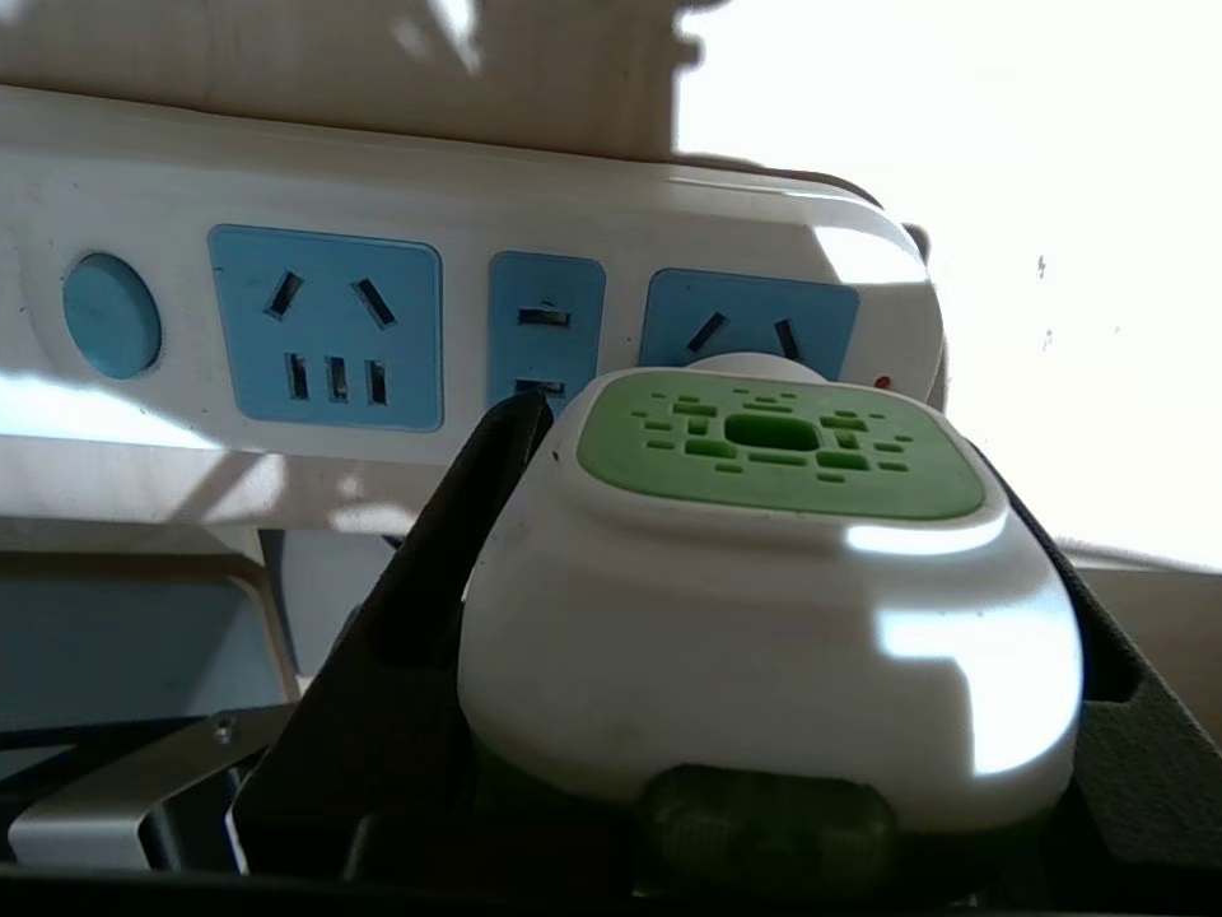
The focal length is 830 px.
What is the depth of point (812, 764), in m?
0.067
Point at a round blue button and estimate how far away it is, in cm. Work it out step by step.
Position in the image: (110, 316)
Opposite edges: (82, 258), (140, 373)
Apparent size = √((140 - 82)² + (373 - 258)²) = 129 px
Real size ≈ 2.2 cm
Distance = focal length × real size / apparent size = 830 × 2.2 / 129 = 14.2 cm
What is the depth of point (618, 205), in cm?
13.8
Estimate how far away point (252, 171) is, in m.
0.135
